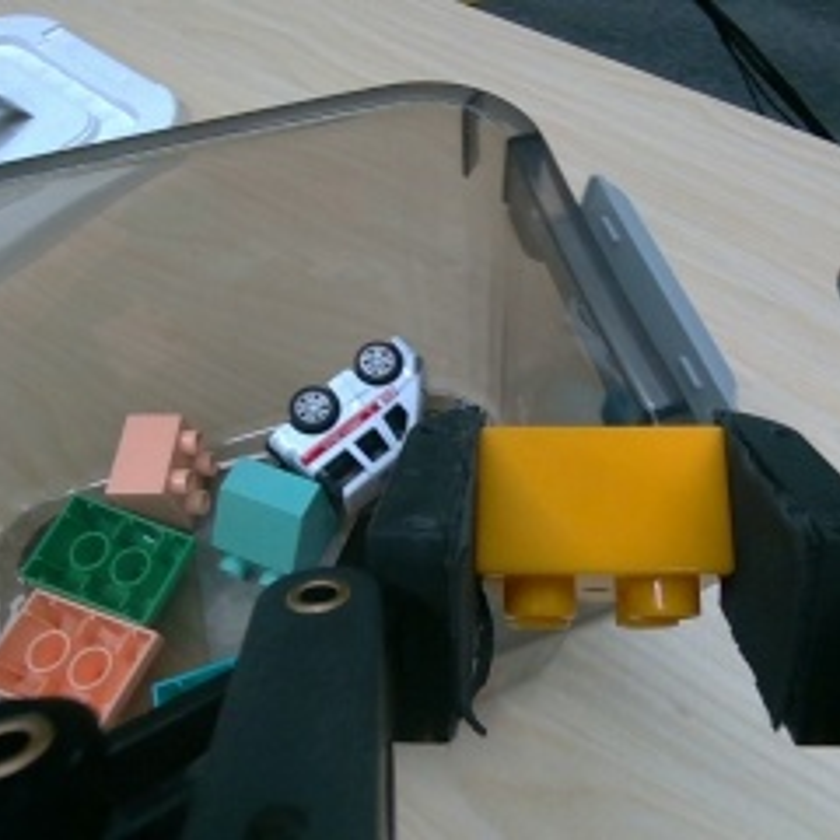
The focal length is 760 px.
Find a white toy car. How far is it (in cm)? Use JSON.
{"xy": [351, 407], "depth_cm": 26.1}
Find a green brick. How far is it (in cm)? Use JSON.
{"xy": [110, 554], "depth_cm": 25.5}
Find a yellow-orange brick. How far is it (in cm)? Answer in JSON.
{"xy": [600, 498], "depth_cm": 9.5}
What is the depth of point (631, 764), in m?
0.245
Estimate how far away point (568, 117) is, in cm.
41.3
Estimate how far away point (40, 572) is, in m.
0.252
